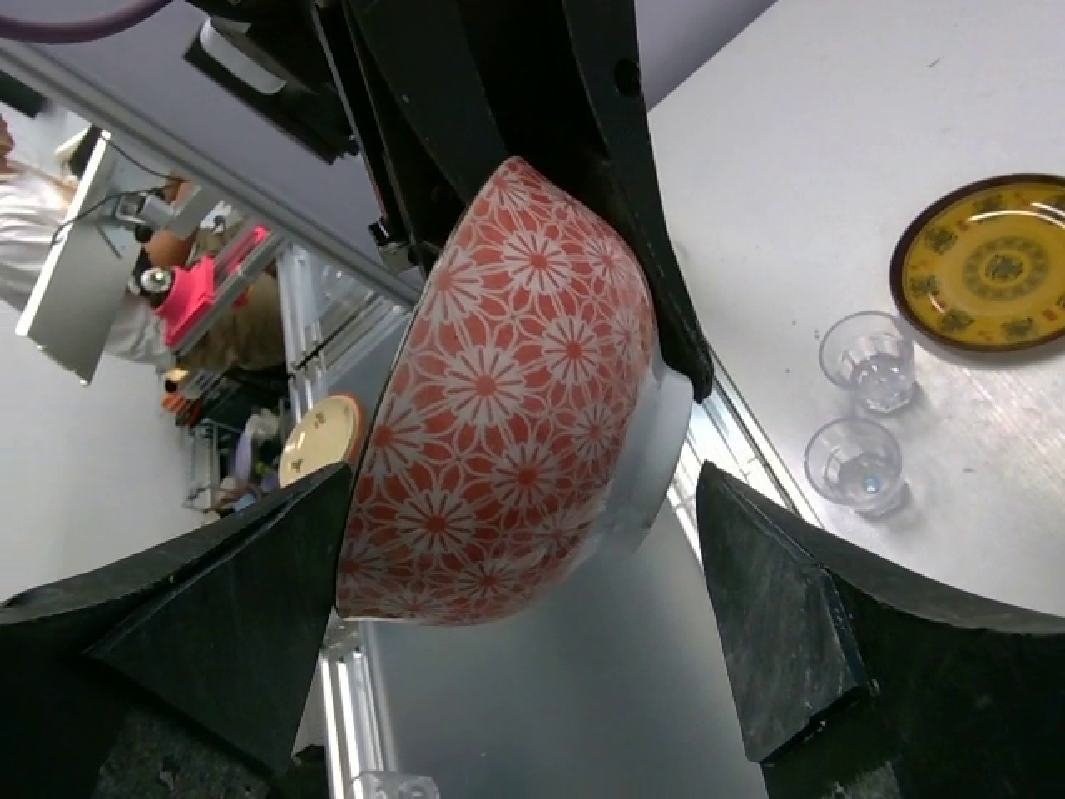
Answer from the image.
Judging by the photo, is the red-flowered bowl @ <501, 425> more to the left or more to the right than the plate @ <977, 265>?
left
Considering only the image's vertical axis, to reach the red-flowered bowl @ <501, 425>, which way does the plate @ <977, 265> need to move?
down
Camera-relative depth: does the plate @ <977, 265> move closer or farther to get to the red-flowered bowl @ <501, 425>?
closer
